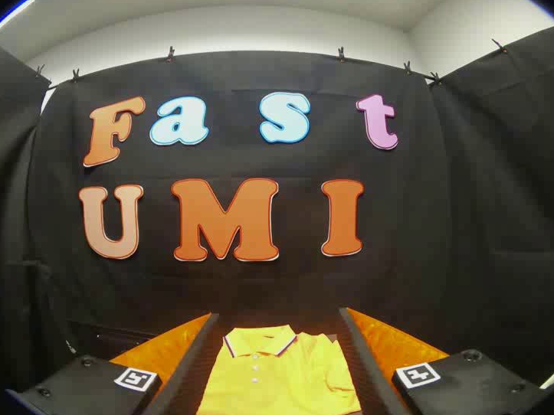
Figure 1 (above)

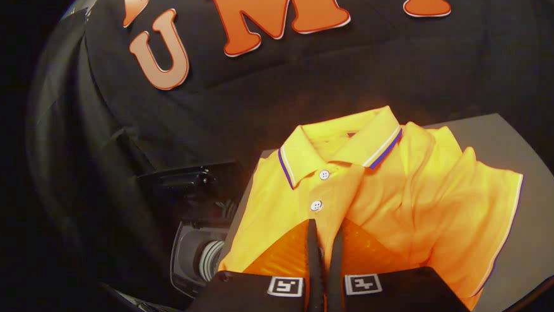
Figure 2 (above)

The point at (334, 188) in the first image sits 34.8in from the camera.
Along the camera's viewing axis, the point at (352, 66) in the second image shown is 19.3in out.
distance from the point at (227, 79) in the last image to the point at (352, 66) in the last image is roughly 15.7in
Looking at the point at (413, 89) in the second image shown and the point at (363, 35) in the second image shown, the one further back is the point at (413, 89) in the second image shown.
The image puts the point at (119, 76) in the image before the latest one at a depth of 31.9in.
